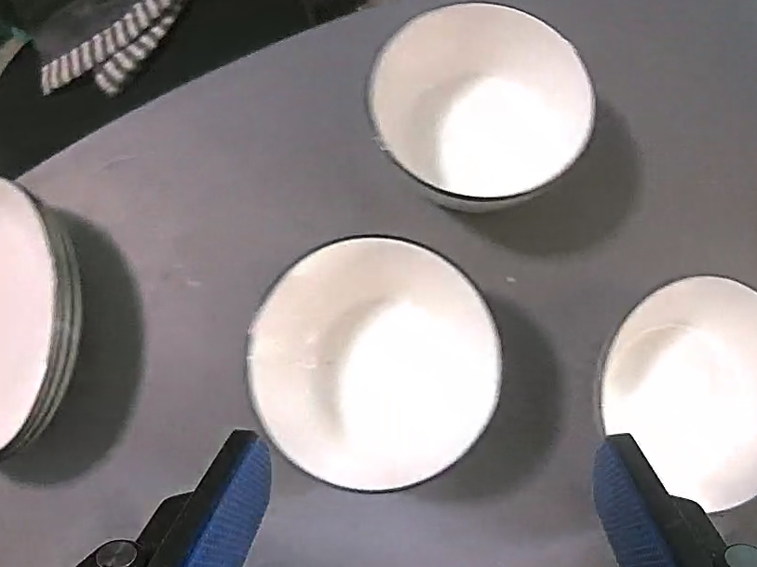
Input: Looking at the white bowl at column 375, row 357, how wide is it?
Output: about 10.6 centimetres
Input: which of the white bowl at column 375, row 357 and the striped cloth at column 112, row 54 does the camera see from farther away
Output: the striped cloth
